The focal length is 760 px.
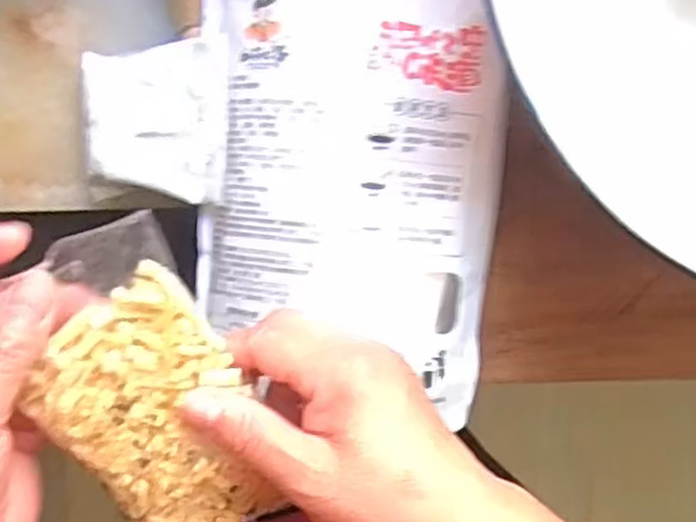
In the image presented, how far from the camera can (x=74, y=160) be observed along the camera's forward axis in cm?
44.6

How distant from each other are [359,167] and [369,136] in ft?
0.05

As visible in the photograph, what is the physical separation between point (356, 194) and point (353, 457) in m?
0.14

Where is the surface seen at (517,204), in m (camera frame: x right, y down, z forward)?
(0.093, -0.031, 0.412)

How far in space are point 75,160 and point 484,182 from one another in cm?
23.4

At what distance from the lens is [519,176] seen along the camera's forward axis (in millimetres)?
409

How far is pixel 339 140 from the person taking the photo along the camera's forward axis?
35.9cm

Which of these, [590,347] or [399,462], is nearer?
[399,462]

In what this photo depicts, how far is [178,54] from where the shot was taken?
1.302 feet

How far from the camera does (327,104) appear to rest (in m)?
0.36

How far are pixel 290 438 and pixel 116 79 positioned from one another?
23.2cm

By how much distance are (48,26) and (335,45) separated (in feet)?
0.60

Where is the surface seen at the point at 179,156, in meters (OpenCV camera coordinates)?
(-0.087, -0.054, 0.398)

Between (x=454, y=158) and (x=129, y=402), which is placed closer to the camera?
(x=129, y=402)

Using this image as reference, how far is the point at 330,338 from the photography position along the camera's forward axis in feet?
0.96

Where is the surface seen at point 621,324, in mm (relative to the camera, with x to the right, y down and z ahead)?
(154, 36, 420)

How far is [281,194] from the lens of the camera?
1.199ft

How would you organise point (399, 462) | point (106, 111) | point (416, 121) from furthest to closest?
point (106, 111), point (416, 121), point (399, 462)

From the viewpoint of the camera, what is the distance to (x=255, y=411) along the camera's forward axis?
11.20 inches

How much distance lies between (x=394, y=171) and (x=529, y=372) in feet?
0.47

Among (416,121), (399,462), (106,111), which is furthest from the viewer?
(106,111)

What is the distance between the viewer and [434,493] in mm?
268

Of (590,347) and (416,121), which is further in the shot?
(590,347)
